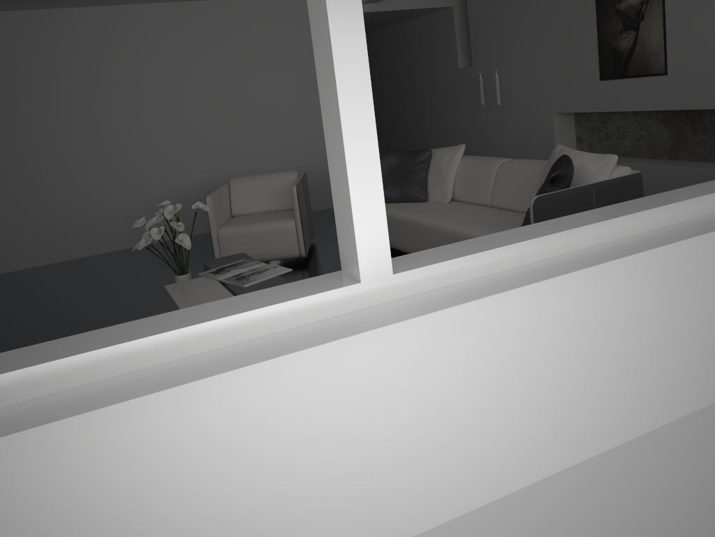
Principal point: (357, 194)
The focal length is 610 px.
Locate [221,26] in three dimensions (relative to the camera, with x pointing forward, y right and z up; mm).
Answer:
(6716, -1484, 1829)

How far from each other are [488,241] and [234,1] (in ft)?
19.3

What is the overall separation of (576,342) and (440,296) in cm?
91

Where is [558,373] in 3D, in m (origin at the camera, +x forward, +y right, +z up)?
(2.04, 0.67, -0.59)

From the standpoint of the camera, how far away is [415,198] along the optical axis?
202 inches

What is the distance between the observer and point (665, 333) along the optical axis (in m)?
2.23

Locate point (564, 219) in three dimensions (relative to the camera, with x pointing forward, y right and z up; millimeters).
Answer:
(1696, 571, -68)

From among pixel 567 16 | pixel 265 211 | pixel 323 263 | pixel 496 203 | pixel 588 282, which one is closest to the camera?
pixel 588 282

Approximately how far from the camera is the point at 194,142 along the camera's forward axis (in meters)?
6.72

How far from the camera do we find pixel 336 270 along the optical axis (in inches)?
189

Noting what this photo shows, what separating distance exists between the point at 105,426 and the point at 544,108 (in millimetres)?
5985

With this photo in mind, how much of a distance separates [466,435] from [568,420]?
41 cm

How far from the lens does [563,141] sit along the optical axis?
6618 mm

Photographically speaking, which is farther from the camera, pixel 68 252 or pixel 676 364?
pixel 68 252

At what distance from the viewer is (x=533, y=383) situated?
2.00m

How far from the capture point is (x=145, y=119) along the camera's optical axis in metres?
6.50

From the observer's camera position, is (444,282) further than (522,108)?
No

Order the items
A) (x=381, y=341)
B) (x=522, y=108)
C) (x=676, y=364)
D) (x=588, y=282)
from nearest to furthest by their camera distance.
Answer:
(x=381, y=341) → (x=588, y=282) → (x=676, y=364) → (x=522, y=108)

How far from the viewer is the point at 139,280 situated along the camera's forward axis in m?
5.22

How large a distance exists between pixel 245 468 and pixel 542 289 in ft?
3.42

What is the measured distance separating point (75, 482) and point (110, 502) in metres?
0.10

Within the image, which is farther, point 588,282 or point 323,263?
point 323,263

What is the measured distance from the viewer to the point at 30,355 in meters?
1.16
